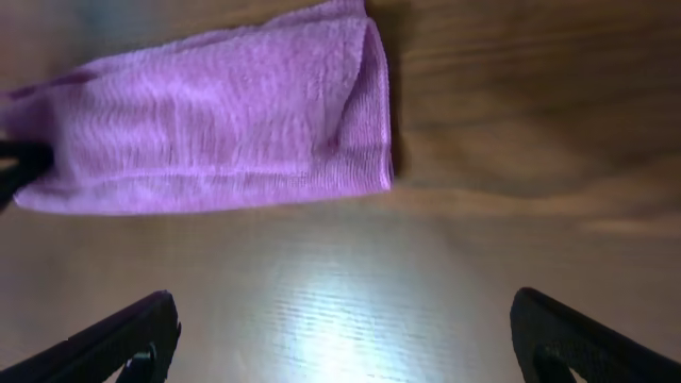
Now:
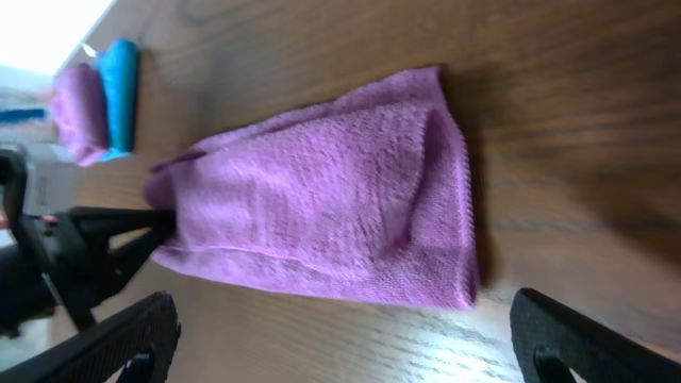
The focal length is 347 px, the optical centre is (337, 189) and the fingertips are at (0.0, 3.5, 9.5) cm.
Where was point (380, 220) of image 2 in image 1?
[323, 116]
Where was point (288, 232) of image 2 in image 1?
[216, 149]
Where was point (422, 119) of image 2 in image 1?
[364, 29]
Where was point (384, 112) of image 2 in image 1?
[329, 23]
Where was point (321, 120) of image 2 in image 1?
[262, 32]
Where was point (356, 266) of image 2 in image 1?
[299, 160]
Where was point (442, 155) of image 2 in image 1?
[369, 69]
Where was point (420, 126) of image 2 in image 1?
[362, 34]
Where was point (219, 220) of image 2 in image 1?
[125, 146]
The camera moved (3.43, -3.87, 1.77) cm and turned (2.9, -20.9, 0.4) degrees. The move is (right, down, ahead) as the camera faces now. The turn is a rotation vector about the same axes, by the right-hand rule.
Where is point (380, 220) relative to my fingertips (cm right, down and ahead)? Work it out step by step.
Same point in image 1: (323, 116)
Lens distortion: small
With the camera's turn undone = (323, 116) rotated by (-2.9, 20.9, -0.4) degrees = (453, 131)
Disparity in y = 131 - 220 = -89 px
Pixels from centre = 131 - 189 = -58 px
Depth = (focal length * move down - pixels from centre * move ahead) / disparity = (347 * (-3.87) - (-58) * 1.77) / (-89) = (-1342.89 - (-102.66)) / (-89) = -1240.23 / (-89) = 13.9 cm
Right of the camera = (x - centre x) * depth / focal length = (380 - 337) * 13.9 / 347 = 1.7 cm
Down from the camera = (y - centre y) * depth / focal length = (220 - 189) * 13.9 / 347 = 1.2 cm
Offset = (right, down, depth) - fingertips = (1.7, 1.2, 13.9) - (0.0, 3.5, 9.5) = (1.7, -2.3, 4.4) cm
Between the fingers? no
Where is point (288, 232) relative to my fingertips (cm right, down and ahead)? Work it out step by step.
Same point in image 1: (216, 149)
Lens distortion: small
With the camera's turn undone = (216, 149) rotated by (-2.9, 20.9, -0.4) degrees = (347, 169)
Disparity in y = 169 - 232 = -63 px
Pixels from centre = 169 - 189 = -20 px
Depth = (focal length * move down - pixels from centre * move ahead) / disparity = (347 * (-3.87) - (-20) * 1.77) / (-63) = (-1342.89 - (-35.4)) / (-63) = -1307.49 / (-63) = 20.8 cm
Right of the camera = (x - centre x) * depth / focal length = (288 - 337) * 20.8 / 347 = -2.9 cm
Down from the camera = (y - centre y) * depth / focal length = (232 - 189) * 20.8 / 347 = 2.6 cm
Offset = (right, down, depth) - fingertips = (-2.9, 2.6, 20.8) - (0.0, 3.5, 9.5) = (-2.9, -0.9, 11.3) cm
Between the fingers? no
